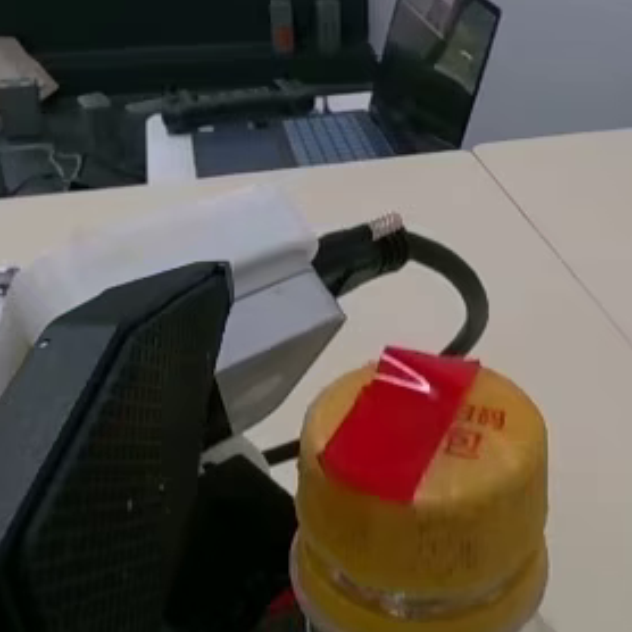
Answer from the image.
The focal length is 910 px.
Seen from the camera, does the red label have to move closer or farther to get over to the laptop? Farther.
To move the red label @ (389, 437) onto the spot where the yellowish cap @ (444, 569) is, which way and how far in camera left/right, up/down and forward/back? Right by 6 millimeters / down by 12 millimeters / back by 4 millimeters.
